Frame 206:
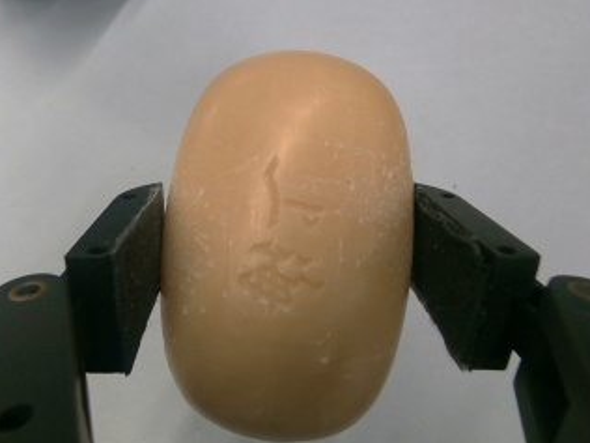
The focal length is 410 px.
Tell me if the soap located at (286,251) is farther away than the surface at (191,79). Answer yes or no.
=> No.
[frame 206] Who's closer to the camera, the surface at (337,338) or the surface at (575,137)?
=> The surface at (337,338) is in front.
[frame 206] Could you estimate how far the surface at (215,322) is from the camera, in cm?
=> I'd estimate 8.1 cm.
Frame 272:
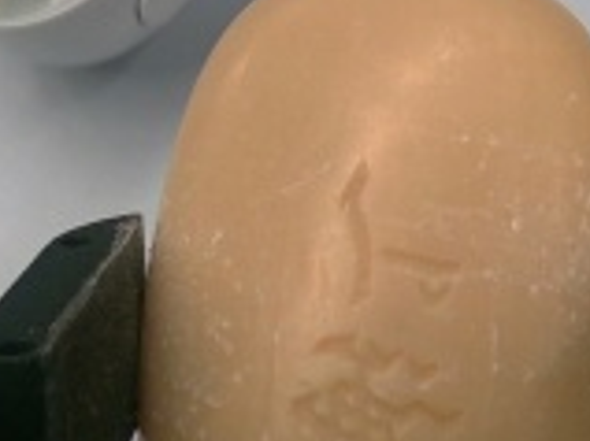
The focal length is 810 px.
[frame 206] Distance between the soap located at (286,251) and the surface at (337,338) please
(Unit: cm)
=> Around 2.0 cm, point to point.
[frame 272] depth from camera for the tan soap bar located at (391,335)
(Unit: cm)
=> Somewhere near 7.9 cm.
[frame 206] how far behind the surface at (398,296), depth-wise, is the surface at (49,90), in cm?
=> Roughly 9.5 cm.
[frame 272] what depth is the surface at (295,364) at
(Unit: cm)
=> Roughly 7.9 cm from the viewpoint.
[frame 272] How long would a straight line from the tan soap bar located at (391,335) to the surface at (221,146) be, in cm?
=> About 2.9 cm.
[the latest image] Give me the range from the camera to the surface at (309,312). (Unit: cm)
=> About 8.0 cm.
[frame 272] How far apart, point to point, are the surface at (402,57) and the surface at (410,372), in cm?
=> About 3.3 cm.
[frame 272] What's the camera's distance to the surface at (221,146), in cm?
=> I'd say 9.1 cm.
